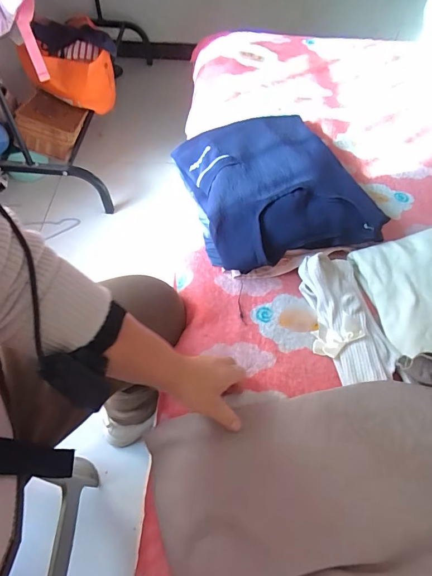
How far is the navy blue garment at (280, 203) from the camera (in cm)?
73.2
